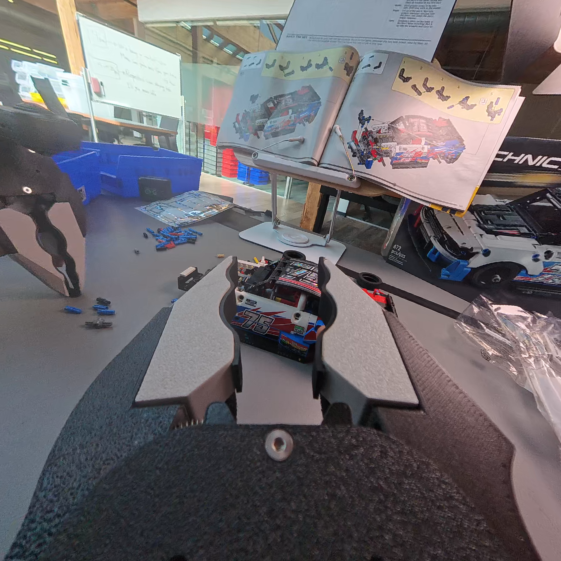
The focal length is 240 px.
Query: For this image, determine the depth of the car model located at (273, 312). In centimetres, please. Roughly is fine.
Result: ~25 cm
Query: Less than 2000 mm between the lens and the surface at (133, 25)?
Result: Nope
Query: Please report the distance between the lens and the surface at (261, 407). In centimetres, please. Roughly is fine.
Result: ~20 cm
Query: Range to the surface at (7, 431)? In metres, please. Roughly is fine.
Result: ~0.16 m
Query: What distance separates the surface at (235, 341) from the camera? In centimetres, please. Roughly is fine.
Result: ~8 cm
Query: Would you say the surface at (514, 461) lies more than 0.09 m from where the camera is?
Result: Yep
